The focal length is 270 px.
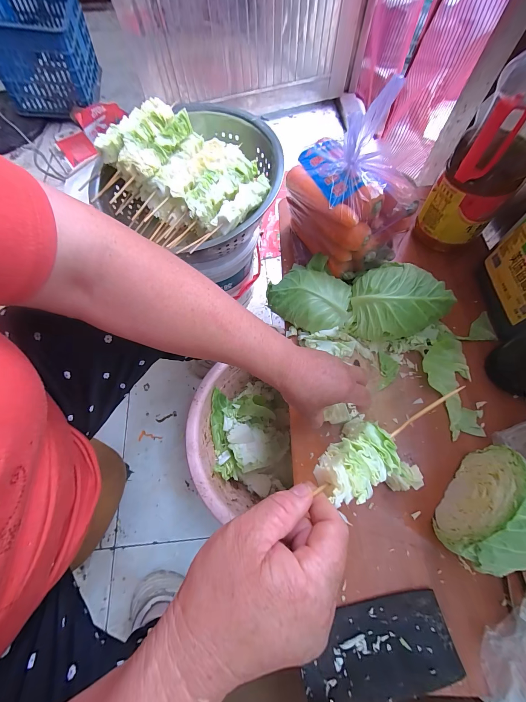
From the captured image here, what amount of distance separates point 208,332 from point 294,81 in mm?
1269

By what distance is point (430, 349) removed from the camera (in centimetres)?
41.7

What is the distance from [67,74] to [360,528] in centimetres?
159.1

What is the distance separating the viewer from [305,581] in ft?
0.473

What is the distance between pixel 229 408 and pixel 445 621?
0.442m

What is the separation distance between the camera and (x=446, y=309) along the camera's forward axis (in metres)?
0.409

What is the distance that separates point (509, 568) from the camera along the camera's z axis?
259 millimetres

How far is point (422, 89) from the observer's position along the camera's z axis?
44.27 inches

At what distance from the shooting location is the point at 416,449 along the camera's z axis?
0.382 meters

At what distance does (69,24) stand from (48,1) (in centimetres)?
11.9

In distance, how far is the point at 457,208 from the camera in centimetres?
42.2

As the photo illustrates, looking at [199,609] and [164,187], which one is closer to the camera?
[199,609]

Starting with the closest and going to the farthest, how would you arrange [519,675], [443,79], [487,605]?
[519,675]
[487,605]
[443,79]

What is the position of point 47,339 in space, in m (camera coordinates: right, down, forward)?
(-0.230, -0.012, 0.286)

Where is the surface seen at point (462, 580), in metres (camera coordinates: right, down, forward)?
(0.237, 0.272, 0.319)

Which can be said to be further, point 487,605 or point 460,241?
point 460,241

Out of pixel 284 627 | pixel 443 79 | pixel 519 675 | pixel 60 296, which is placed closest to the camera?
pixel 284 627

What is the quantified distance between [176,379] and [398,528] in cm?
56.9

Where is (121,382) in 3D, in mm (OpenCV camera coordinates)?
(-180, 40, 341)

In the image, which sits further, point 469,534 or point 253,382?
point 253,382

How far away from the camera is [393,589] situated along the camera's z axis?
0.319 metres

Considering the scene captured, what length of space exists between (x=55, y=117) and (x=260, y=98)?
0.798m

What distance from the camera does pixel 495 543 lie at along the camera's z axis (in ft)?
0.824
